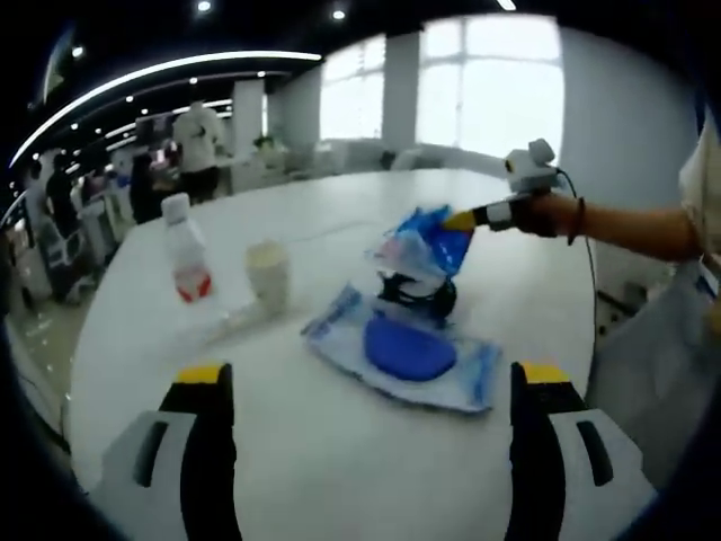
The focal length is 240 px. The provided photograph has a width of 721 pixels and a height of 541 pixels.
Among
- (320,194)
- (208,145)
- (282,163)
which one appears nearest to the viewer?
(320,194)

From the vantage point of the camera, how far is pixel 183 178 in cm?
176.8

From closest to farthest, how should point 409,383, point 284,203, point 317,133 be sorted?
1. point 409,383
2. point 284,203
3. point 317,133

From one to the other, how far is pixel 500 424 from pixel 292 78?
632.5cm

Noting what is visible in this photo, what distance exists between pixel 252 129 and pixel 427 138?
4093 mm

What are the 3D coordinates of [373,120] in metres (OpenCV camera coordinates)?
(0.051, -2.122, 3.057)

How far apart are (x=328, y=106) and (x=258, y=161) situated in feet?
6.712

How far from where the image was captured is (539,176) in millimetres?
239

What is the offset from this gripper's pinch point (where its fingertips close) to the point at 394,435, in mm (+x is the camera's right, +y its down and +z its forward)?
(24, 97, 43)

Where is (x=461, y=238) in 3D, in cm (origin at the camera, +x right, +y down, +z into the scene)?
(11.8, -3.4, 29.3)

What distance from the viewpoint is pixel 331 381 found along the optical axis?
0.711 ft

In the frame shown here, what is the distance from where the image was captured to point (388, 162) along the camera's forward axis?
102.72 inches

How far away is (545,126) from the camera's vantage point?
1.478 metres

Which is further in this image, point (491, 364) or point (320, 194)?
point (320, 194)

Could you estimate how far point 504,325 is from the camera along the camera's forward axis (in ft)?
0.946

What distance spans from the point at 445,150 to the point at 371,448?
2849 mm

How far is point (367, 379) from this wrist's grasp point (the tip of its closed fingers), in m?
0.104

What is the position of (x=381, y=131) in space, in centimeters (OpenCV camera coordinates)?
(16.0, -187.9, 300.1)

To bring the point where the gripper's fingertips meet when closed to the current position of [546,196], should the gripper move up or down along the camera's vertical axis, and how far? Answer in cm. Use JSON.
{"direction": "up", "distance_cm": 14.1}

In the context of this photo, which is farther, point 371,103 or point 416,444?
point 371,103

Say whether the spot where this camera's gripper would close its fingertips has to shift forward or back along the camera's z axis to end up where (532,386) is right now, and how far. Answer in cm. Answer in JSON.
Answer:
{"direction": "back", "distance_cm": 5.5}

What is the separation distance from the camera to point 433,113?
7.782 feet

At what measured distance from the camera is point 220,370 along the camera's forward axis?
8.2 centimetres

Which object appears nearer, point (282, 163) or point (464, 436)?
point (464, 436)

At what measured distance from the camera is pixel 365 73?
110.47 inches

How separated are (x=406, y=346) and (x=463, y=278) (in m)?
0.199

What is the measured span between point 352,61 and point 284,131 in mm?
2731
